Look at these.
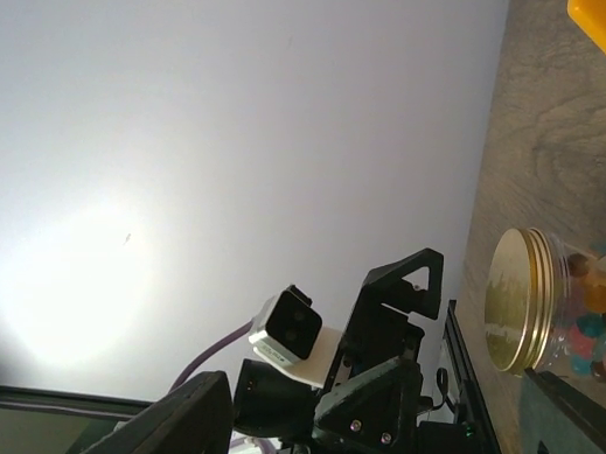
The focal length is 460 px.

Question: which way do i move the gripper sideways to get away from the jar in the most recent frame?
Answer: left

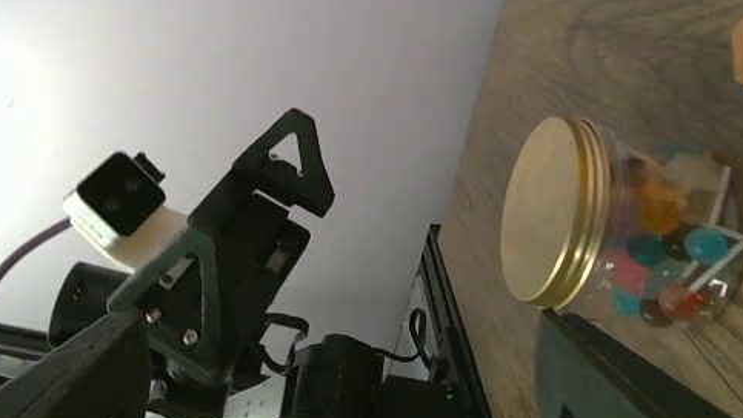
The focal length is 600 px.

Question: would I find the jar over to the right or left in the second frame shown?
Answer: right

